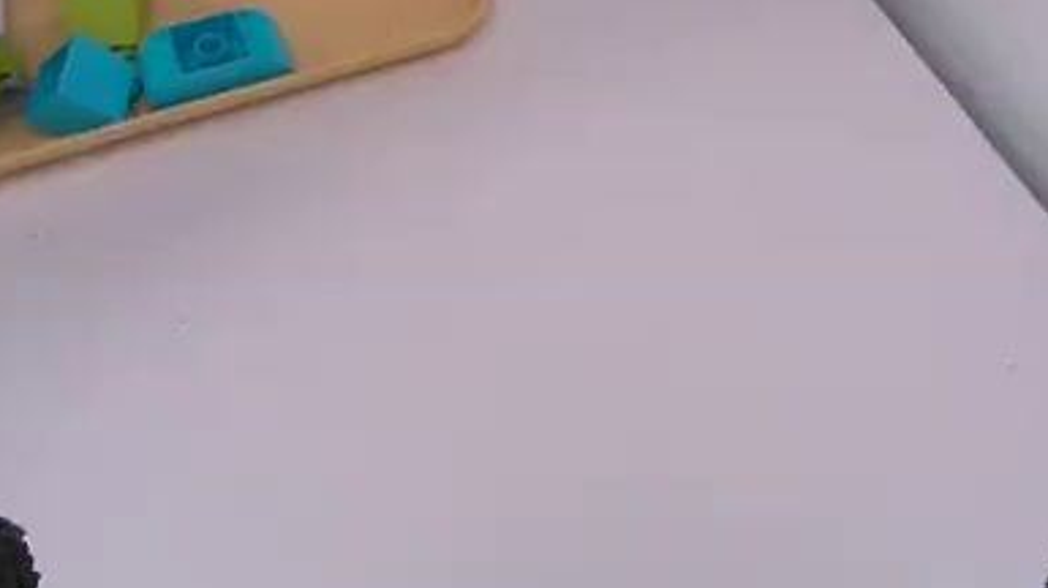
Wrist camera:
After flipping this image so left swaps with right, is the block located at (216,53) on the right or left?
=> right
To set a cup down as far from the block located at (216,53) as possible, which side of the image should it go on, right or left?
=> right
